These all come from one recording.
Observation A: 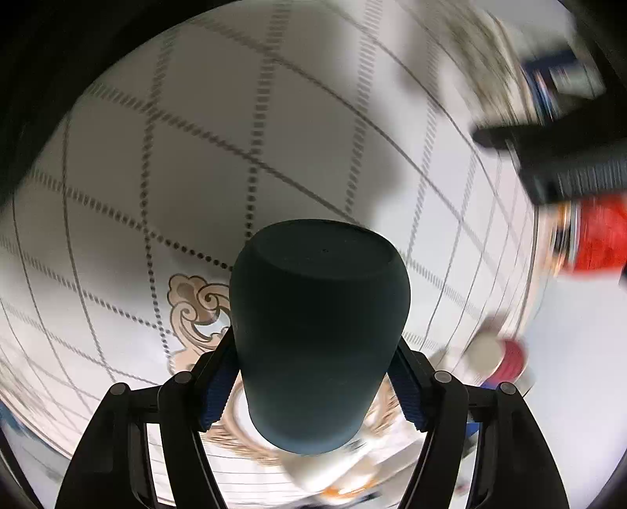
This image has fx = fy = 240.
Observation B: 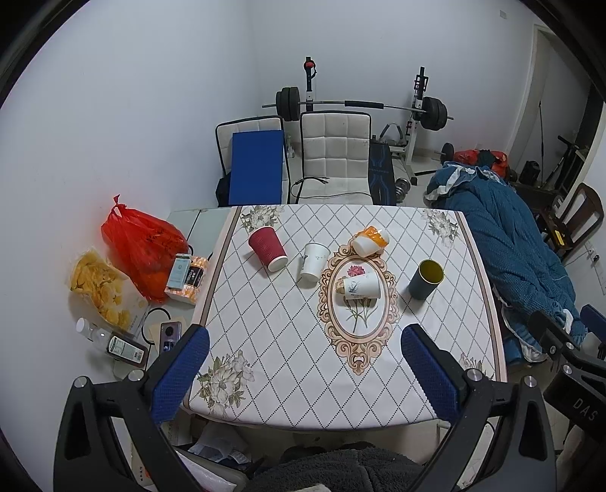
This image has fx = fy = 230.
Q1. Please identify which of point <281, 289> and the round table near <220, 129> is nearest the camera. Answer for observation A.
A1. point <281, 289>

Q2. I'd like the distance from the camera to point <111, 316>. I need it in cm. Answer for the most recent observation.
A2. about 45.1 centimeters

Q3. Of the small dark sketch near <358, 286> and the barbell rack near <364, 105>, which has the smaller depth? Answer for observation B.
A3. the small dark sketch

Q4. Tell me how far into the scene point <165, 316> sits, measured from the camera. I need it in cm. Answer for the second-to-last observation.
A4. about 12.6 centimeters

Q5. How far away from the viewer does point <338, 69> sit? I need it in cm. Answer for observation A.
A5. about 10.6 centimeters

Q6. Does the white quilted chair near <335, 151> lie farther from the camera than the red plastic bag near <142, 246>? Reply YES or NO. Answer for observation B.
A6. YES

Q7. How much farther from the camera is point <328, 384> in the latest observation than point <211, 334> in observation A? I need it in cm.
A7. 33.1 centimeters

